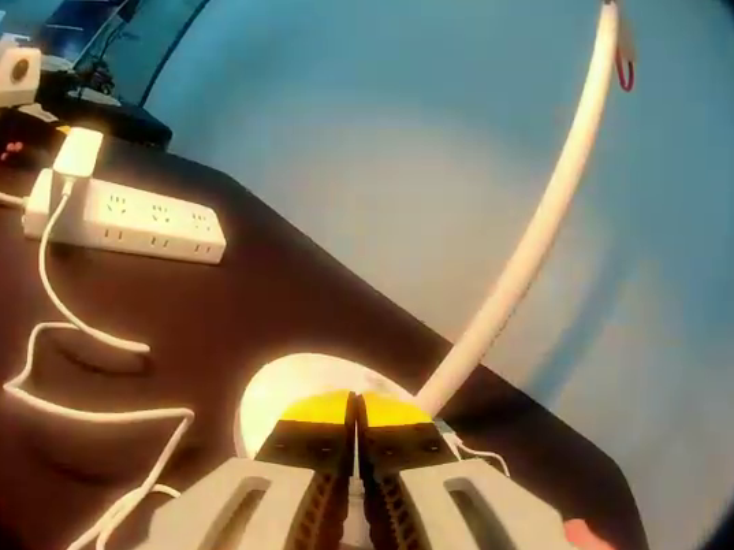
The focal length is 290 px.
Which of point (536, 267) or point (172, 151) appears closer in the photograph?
point (536, 267)

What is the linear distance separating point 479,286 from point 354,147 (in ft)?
1.181

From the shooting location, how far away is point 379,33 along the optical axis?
529 millimetres

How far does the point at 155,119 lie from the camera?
1.118m

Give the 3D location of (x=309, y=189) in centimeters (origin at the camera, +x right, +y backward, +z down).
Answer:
(-12.3, -59.7, -18.4)

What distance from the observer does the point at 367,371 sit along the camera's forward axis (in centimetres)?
21.6

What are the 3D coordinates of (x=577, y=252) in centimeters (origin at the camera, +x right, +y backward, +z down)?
(31.3, -34.7, -2.9)

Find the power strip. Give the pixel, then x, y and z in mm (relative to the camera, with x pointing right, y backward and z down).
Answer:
(144,219), at (-186, -186, -44)

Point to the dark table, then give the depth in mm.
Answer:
(260, 298), 256 mm

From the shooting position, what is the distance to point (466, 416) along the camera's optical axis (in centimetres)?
25.0

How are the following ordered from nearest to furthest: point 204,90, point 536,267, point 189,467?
point 189,467 → point 536,267 → point 204,90

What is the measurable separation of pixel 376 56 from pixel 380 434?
712 mm

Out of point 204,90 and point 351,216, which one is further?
point 204,90

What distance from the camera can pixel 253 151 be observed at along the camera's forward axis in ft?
2.337

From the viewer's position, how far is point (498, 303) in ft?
0.467

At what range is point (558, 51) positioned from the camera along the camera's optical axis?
330 millimetres

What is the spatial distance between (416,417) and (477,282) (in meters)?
0.375

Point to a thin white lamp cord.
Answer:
(100,335)

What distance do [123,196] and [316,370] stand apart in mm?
224

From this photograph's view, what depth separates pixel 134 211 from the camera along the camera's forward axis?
0.597ft
